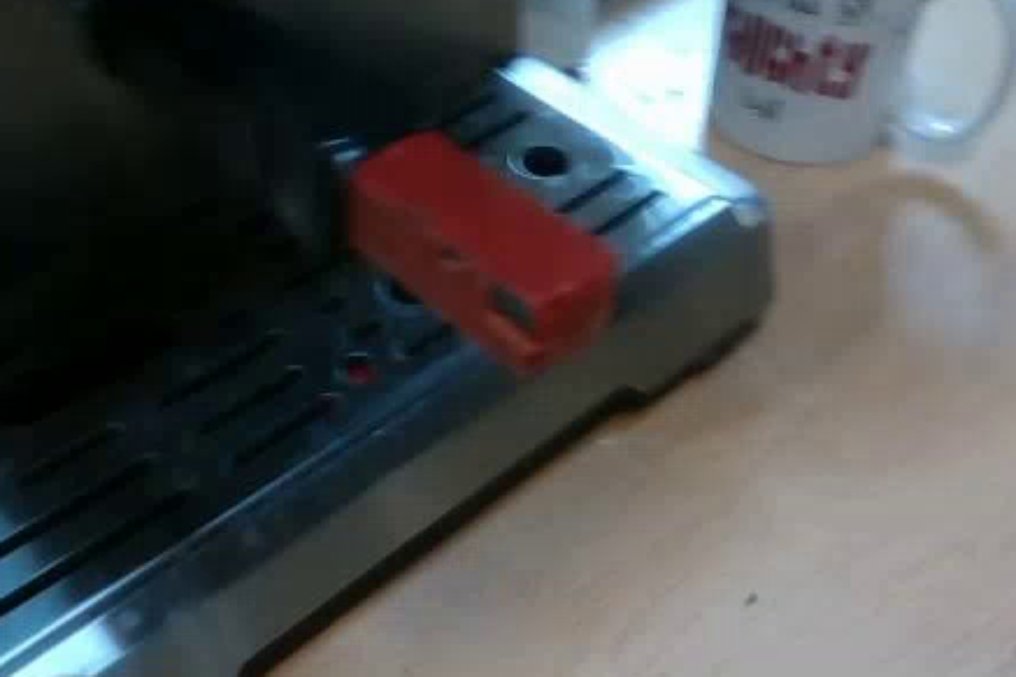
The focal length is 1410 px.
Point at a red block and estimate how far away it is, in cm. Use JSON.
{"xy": [484, 247], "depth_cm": 22.3}
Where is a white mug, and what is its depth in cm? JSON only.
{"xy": [833, 15], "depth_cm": 53.0}
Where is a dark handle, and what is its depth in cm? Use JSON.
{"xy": [194, 26], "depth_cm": 25.4}
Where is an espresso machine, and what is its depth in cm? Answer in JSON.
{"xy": [89, 119], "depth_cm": 40.3}
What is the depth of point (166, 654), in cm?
34.6
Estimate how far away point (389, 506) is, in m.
0.39
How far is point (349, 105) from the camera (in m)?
0.24
